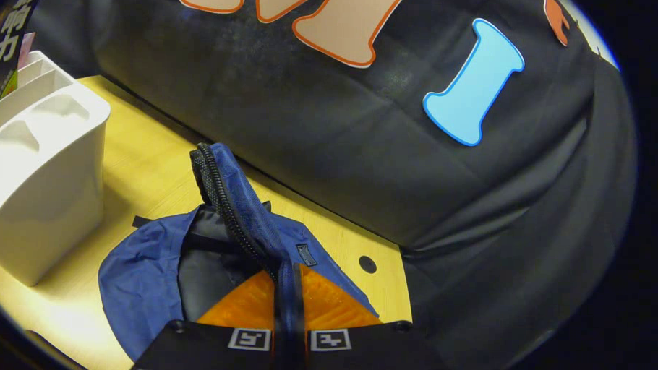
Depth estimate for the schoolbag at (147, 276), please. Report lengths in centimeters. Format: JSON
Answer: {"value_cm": 18.5}
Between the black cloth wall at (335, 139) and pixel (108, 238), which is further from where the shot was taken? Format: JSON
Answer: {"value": "black cloth wall at (335, 139)"}
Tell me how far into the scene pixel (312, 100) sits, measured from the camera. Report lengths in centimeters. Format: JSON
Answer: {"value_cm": 37.8}
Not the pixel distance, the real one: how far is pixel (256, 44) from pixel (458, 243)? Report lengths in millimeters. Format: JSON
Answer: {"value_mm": 731}
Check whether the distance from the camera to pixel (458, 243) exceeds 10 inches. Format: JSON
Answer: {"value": true}
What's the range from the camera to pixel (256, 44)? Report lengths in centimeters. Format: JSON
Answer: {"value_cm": 30.4}
